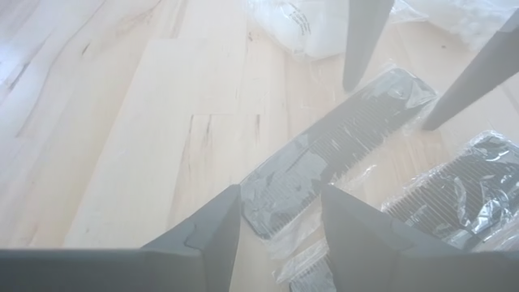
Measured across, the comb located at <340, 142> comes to 1 inch.
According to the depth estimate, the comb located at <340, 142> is 5 inches from the camera.
